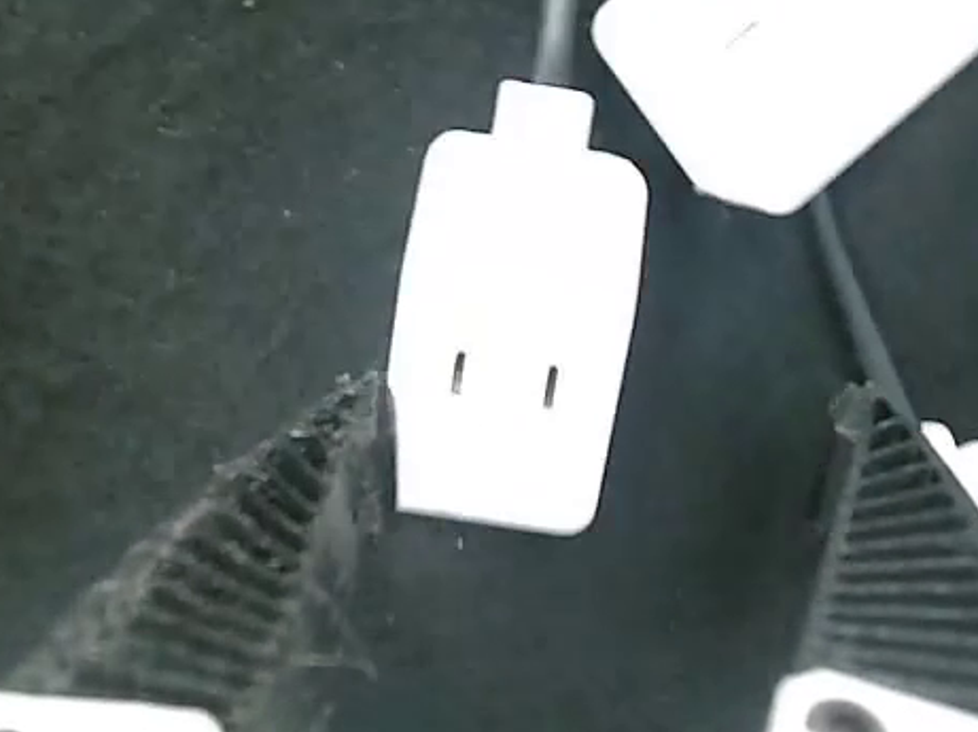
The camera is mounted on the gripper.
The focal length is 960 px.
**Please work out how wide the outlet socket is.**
3.0 centimetres.

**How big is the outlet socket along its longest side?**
5.7 centimetres.

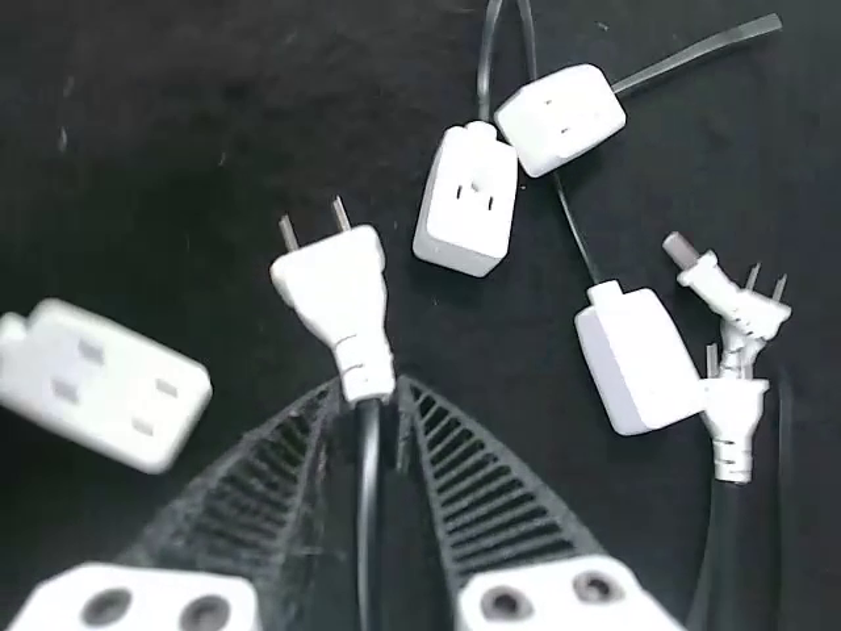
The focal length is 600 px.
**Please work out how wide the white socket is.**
3.1 centimetres.

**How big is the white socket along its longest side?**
5.4 centimetres.

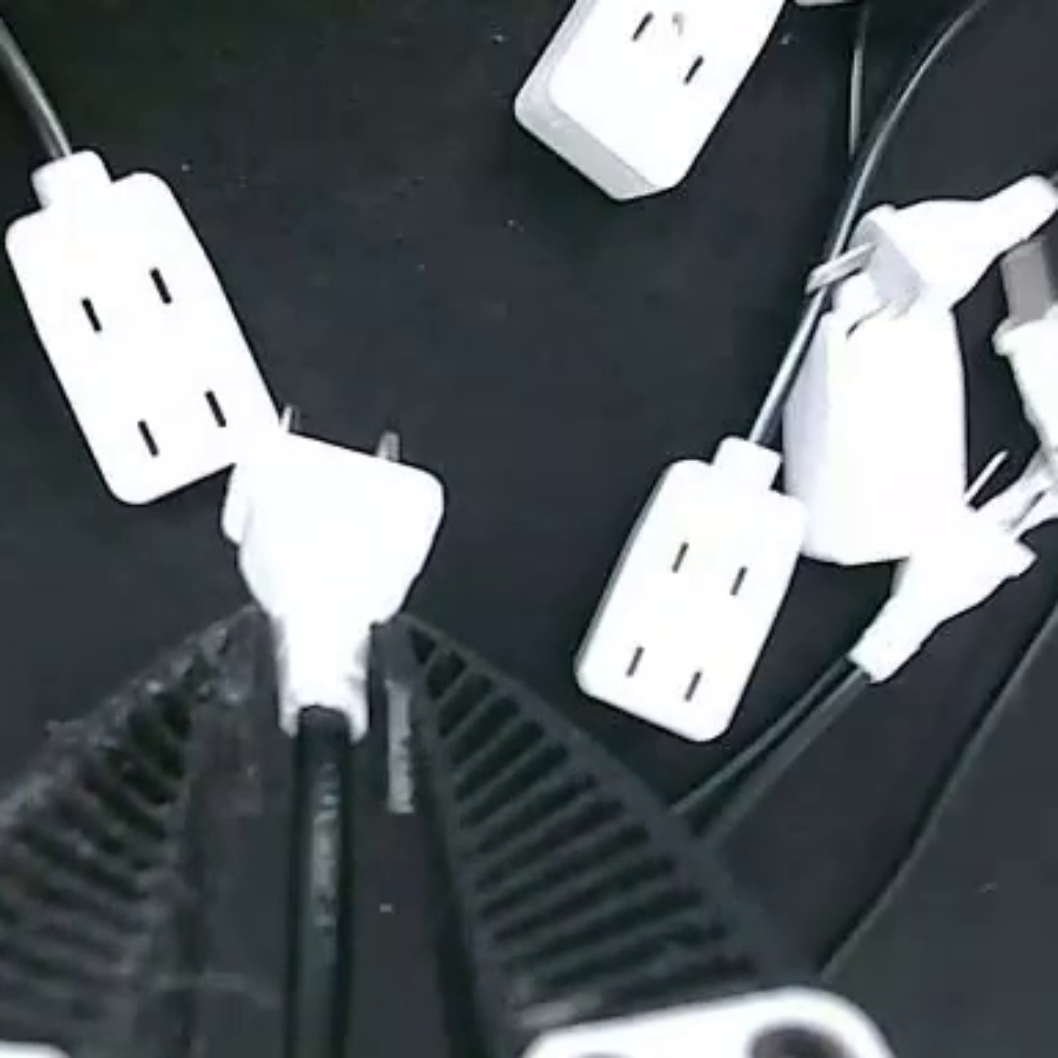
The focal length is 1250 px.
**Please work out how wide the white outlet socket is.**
3.0 centimetres.

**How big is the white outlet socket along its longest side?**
5.6 centimetres.

